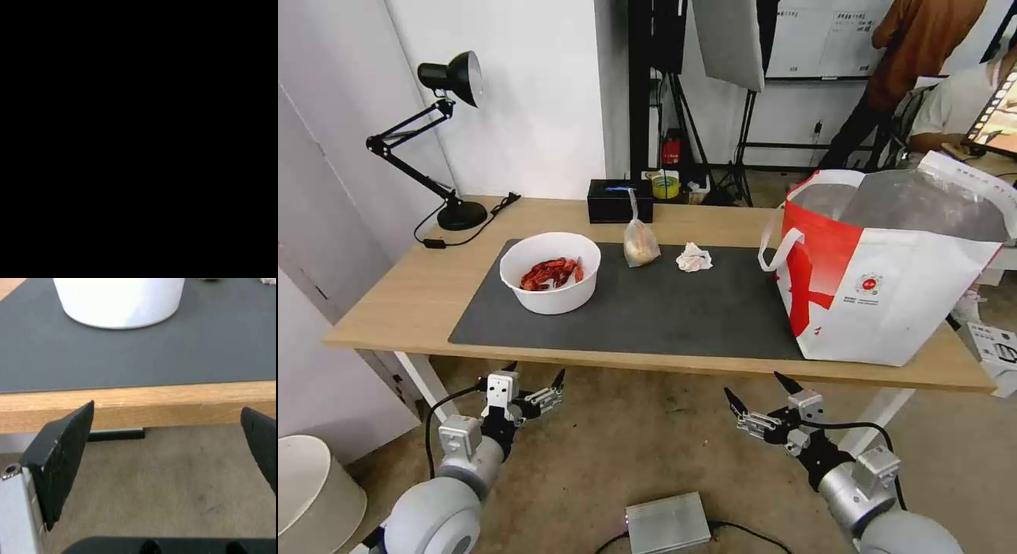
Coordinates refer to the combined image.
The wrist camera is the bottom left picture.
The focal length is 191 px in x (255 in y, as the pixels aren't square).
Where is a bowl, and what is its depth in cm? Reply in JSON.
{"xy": [121, 298], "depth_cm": 22.3}
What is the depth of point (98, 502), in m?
0.894
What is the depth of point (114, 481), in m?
0.959
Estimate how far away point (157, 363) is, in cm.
20.9
